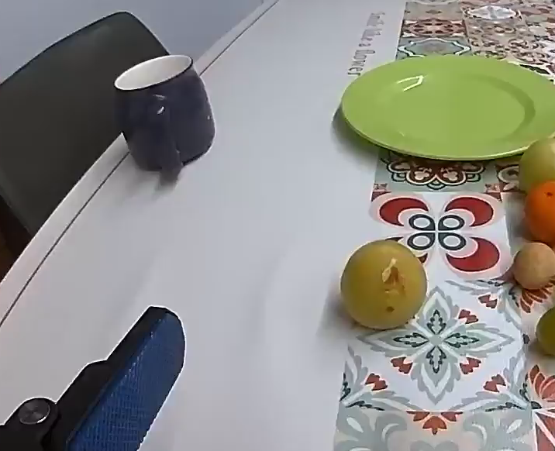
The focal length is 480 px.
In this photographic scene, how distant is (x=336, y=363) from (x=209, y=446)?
3.32 inches

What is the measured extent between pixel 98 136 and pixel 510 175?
459mm

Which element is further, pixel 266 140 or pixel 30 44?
pixel 30 44

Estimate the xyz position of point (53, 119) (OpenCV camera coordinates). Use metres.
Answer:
(-0.268, -0.113, 0.506)

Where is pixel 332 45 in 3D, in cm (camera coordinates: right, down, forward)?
(7.2, -25.5, 64.0)

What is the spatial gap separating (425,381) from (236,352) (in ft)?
0.358

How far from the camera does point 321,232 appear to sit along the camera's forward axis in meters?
0.342

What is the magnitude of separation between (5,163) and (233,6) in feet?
5.275

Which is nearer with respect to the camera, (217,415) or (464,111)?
(217,415)

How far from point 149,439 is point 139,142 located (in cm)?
27.1

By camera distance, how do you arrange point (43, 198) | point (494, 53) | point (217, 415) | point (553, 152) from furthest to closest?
point (494, 53), point (43, 198), point (553, 152), point (217, 415)

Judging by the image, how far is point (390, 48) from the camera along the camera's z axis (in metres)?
0.598

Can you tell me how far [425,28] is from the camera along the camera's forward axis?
0.646 metres

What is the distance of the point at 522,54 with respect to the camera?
52.8 centimetres

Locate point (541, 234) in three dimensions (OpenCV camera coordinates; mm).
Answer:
(169, 9, 274)

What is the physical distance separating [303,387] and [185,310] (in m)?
0.100

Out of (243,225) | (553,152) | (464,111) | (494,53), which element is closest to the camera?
(553,152)

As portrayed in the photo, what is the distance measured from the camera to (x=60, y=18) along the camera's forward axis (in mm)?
988

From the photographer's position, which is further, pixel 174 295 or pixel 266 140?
pixel 266 140

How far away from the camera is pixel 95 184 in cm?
45.2

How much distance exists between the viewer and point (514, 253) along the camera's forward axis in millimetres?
286

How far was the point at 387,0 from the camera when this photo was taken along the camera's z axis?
2.638 feet

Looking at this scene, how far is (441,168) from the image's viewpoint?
37.3cm
